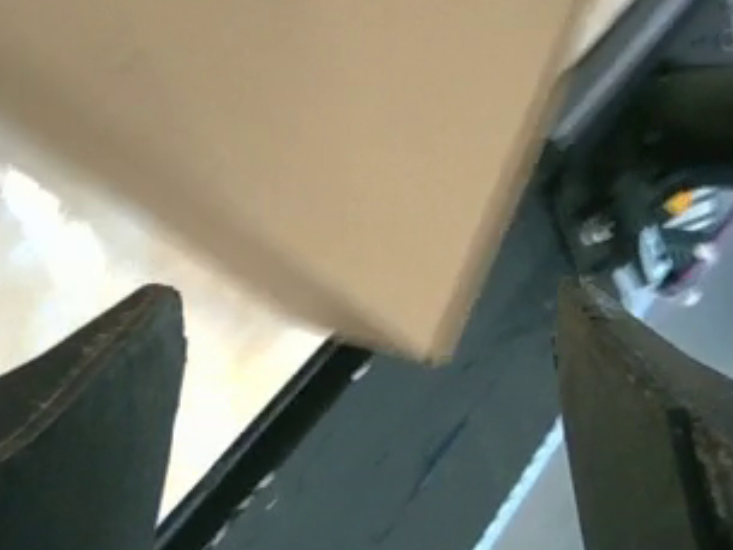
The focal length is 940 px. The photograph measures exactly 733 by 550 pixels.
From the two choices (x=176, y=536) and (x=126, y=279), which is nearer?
(x=126, y=279)

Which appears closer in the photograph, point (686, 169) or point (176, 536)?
point (176, 536)

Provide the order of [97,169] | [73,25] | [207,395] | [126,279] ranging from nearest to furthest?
[73,25]
[97,169]
[126,279]
[207,395]

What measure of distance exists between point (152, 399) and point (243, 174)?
0.12m

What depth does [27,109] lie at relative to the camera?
0.752 feet

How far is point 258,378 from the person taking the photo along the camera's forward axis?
0.32 m

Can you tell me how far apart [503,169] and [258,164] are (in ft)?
0.31

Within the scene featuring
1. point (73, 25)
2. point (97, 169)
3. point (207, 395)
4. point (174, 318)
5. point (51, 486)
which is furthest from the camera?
point (207, 395)

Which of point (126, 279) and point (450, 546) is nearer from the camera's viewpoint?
point (126, 279)

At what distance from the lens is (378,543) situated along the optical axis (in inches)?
14.60

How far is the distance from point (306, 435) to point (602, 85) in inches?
8.84

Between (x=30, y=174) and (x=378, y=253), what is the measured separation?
0.10m

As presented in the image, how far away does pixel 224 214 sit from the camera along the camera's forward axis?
0.812ft

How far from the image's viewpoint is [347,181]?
0.860 ft

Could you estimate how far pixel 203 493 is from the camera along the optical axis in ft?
1.02

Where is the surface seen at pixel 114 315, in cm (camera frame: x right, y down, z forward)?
(-3.5, 0.5, 13.0)

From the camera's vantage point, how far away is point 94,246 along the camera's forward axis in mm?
266

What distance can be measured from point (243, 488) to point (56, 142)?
0.14 metres

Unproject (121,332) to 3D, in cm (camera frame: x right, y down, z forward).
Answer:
(-3.1, 0.7, 12.1)

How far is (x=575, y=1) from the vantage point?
316 mm

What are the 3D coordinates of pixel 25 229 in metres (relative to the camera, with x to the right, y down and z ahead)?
(-0.091, -0.012, 0.250)

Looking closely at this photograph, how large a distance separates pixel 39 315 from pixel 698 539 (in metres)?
0.21

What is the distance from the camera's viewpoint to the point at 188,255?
0.951 feet
